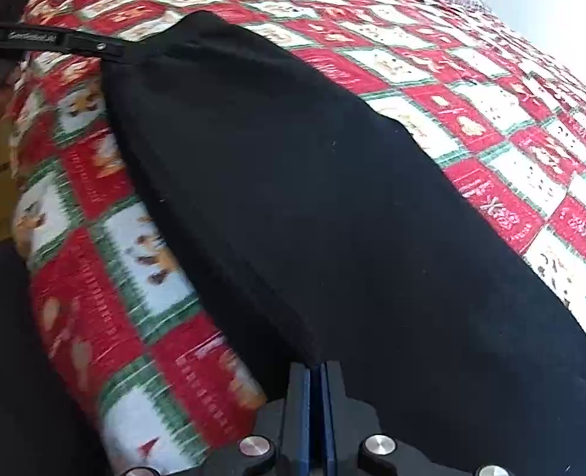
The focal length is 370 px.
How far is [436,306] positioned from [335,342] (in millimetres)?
52

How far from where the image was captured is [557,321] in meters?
0.164

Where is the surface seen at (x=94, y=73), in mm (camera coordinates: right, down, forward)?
(-196, -167, 305)

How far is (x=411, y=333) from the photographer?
0.149m

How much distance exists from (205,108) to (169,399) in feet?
0.597

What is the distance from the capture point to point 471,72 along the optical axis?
45.5 cm

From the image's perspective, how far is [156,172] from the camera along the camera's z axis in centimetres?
19.9

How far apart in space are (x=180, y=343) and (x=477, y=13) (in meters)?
1.403

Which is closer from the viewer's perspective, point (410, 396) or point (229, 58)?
point (410, 396)

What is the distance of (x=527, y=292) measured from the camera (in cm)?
17.4

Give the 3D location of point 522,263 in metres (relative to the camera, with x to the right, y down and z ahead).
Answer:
(0.134, 0.012, 0.188)

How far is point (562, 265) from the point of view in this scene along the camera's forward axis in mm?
219

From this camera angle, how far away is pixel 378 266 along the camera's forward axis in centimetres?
16.6

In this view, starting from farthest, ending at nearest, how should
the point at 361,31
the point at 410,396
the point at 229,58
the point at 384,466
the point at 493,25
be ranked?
1. the point at 493,25
2. the point at 361,31
3. the point at 229,58
4. the point at 410,396
5. the point at 384,466

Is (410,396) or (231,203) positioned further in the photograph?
(231,203)

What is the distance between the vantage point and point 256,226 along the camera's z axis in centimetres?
17.3

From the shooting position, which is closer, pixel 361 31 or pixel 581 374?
pixel 581 374

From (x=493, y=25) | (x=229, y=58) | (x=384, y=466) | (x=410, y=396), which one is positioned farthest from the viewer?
(x=493, y=25)

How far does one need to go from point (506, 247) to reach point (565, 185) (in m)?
0.208

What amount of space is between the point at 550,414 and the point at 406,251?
10.8 centimetres

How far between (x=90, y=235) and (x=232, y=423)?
13.6 centimetres

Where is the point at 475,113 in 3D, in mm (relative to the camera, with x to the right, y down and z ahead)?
(193, -139, 352)

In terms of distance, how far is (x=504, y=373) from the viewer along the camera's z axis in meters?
0.142
